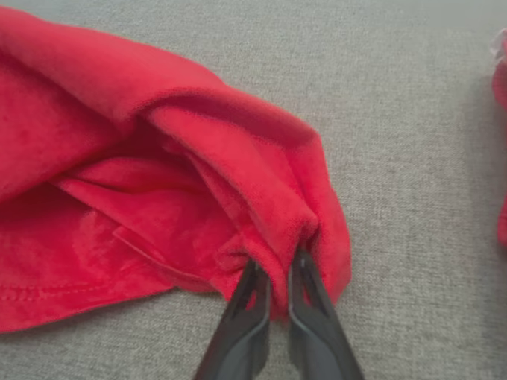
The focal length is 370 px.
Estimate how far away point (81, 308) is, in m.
0.12
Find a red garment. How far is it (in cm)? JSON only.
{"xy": [57, 174], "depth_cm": 12.5}
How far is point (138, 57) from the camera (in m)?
0.10
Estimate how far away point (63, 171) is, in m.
0.12
